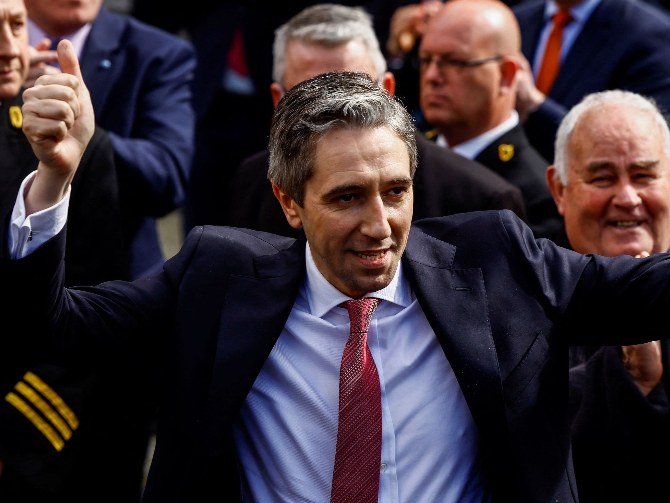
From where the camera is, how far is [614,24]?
486 cm

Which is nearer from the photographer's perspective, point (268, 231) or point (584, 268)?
point (584, 268)

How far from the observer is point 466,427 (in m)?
2.54

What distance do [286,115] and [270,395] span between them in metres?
0.75

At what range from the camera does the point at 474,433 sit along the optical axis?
100 inches

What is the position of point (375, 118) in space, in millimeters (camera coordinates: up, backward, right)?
(344, -2531, 105)

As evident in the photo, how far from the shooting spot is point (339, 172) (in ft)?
8.22

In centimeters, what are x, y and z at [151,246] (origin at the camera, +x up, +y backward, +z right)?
(2, -446, -83)

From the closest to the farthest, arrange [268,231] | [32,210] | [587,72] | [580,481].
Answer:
[32,210], [580,481], [268,231], [587,72]

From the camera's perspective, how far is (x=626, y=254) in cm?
321

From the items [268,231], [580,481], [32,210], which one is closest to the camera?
[32,210]

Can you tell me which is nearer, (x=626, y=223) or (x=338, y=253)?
(x=338, y=253)

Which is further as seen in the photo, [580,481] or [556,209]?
[556,209]

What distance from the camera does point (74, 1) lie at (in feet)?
14.4

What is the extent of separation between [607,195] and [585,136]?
0.79 feet

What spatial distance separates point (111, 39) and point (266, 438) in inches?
101

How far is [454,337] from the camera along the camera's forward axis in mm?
2478

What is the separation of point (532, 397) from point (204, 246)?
966 mm

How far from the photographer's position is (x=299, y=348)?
2625 mm

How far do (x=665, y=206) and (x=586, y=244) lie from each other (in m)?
0.31

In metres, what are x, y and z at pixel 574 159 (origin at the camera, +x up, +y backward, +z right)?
(0.34, -3.59, 0.89)

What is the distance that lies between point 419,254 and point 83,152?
98 centimetres

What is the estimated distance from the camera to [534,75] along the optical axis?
5.11 m
